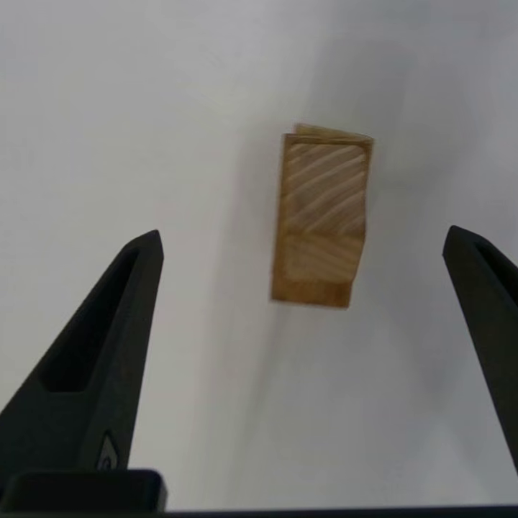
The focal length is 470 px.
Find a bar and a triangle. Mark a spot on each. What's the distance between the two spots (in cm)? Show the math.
Bar: pixel (311, 291), depth ≈ 16.6 cm
Triangle: pixel (324, 205), depth ≈ 15.1 cm
Difference across the image ≈ 2.9 cm
Depth difference = 16.6 − 15.1 = 1.5 cm
Total distance = √(difference across the image² + depth difference²) = √(2.9² + 1.5²) = 3.3 cm
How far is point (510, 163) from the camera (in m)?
0.192
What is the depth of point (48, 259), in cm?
21.6
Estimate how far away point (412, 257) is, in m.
0.207
